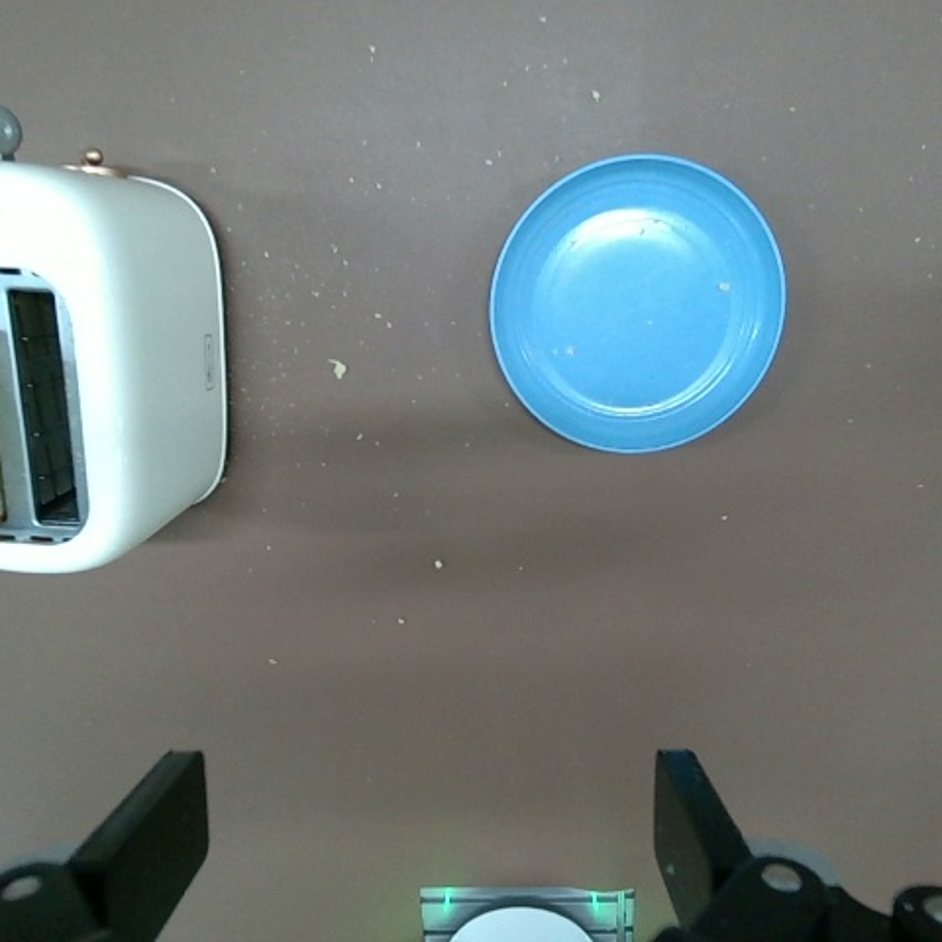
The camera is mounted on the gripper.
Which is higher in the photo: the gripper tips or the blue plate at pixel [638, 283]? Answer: the blue plate at pixel [638, 283]
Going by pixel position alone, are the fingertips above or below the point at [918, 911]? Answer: above
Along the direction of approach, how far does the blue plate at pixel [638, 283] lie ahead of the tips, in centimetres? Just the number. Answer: 37.6
